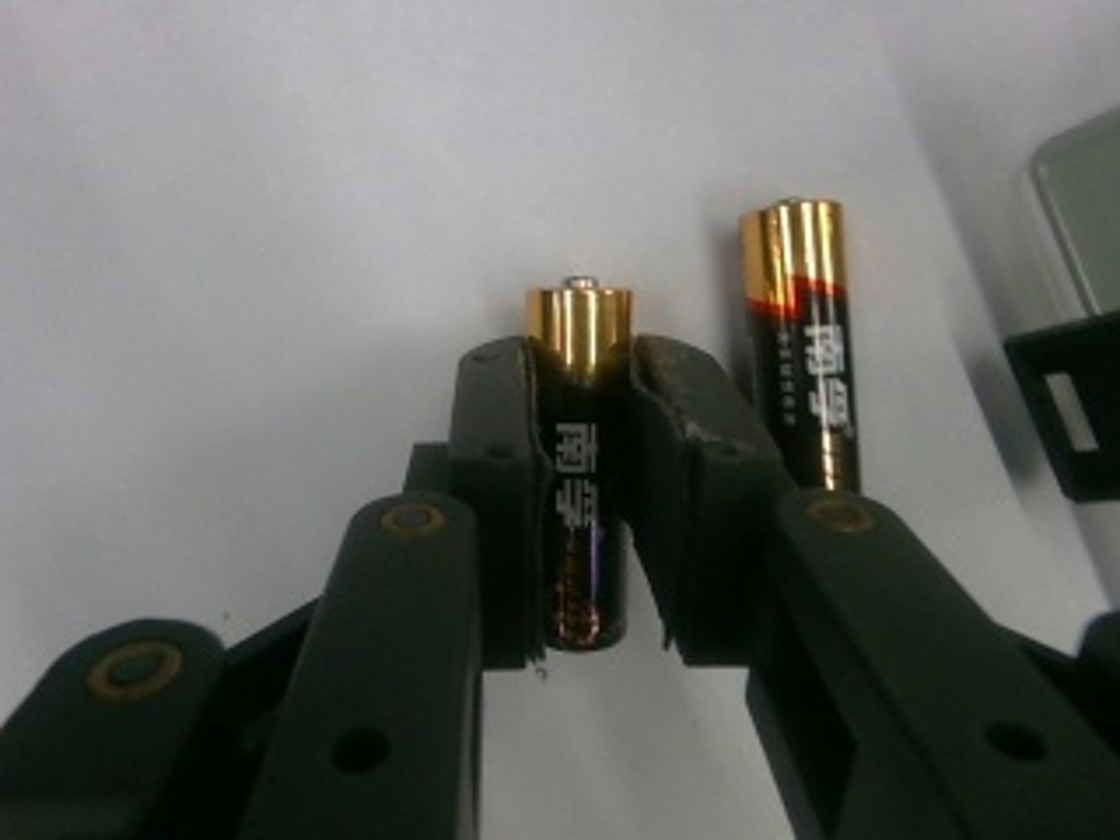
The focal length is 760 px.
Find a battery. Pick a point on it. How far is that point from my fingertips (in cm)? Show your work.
Where the fingertips would meet: at (583, 478), depth ≈ 11.2 cm
Battery: at (789, 232), depth ≈ 10.3 cm
Ahead = object depth - fingertip depth = 10.3 - 11.2 = -0.9 cm
Right of the fingertips ≈ 2.7 cm
Down from the fingertips ≈ -3.4 cm
Total distance = sqrt(ahead^2 + right^2 + down^2) = sqrt((-0.9)^2 + 2.7^2 + (-3.4)^2) = 4.4 cm
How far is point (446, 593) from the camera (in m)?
0.064
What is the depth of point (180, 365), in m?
0.110
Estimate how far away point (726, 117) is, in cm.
11.3
